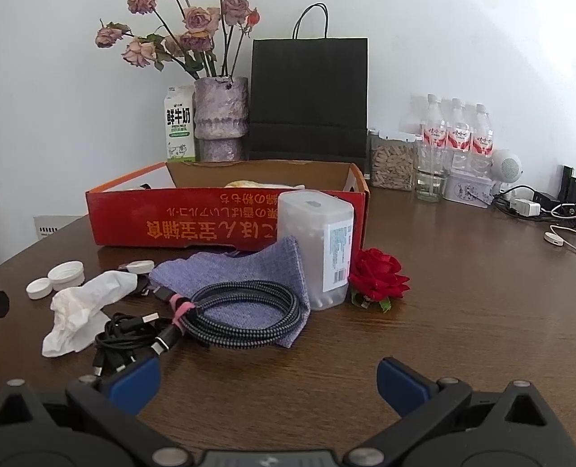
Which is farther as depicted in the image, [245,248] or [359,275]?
[245,248]

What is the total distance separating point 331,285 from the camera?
26.2cm

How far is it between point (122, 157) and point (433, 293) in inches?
37.83

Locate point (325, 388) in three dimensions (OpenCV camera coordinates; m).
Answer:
(0.024, 0.094, 0.188)

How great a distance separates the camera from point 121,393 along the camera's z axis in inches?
3.34

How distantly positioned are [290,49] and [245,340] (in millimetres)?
661

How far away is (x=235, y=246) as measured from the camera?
360 mm

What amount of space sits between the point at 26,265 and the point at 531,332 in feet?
1.886

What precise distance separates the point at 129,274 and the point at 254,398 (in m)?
0.155

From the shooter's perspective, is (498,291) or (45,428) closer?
(45,428)

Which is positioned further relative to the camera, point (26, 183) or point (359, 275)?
point (26, 183)

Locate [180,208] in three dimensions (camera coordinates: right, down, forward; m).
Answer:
(-0.115, -0.028, 0.349)

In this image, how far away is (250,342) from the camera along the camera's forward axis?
0.205 m

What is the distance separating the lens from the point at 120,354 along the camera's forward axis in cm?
19.0

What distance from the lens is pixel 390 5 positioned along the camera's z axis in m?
0.649

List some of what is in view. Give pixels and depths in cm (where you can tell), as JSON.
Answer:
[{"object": "red fabric rose", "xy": [377, 279], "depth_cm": 26.8}, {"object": "purple fabric pouch", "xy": [245, 277], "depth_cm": 31.0}, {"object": "braided cable coil", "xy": [242, 310]}, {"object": "translucent cotton-swab case", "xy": [318, 247], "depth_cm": 25.0}, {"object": "crumpled tissue", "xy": [82, 308], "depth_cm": 22.6}]

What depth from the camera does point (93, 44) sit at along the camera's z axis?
0.816 m

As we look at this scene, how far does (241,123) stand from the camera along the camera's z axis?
741 millimetres
